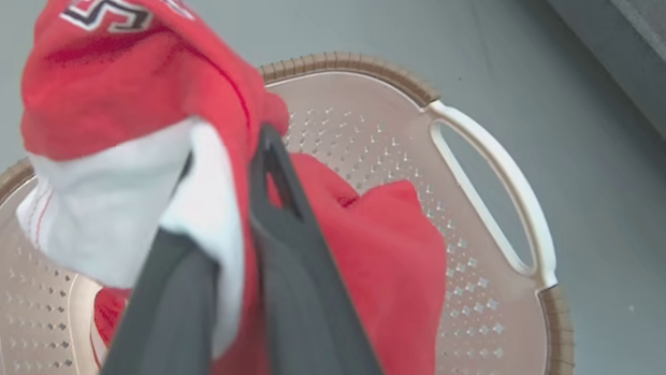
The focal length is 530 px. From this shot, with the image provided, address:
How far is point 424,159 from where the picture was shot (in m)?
0.337

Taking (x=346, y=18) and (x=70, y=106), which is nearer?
(x=70, y=106)

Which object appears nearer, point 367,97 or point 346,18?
point 367,97

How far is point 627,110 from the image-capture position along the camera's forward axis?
523 millimetres

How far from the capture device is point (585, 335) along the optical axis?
0.449 metres

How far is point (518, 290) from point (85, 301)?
0.295m

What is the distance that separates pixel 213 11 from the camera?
0.490 m

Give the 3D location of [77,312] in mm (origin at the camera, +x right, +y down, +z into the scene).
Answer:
(-186, 92, 376)

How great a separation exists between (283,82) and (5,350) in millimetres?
218

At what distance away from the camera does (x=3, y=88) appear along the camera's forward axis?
42.9cm

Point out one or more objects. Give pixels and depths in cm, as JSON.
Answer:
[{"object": "basket", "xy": [560, 350], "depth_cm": 27.7}]

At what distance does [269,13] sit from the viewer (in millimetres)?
499

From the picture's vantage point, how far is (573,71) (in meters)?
0.529

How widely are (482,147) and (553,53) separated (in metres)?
0.299

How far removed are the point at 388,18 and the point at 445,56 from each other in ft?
0.218

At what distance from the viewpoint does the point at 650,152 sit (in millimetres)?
511

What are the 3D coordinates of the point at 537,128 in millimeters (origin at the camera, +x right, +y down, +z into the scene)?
(184, -56, 502)

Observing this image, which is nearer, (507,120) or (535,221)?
(535,221)
